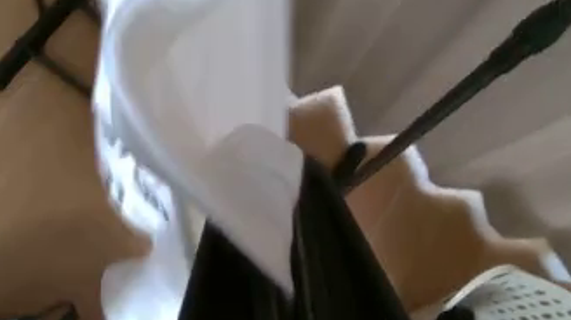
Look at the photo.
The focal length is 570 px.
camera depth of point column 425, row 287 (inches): 51.0
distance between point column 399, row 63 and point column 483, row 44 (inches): 7.2
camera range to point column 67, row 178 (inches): 47.3
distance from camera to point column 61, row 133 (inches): 48.4
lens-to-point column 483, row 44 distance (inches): 36.0
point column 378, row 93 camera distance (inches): 46.5
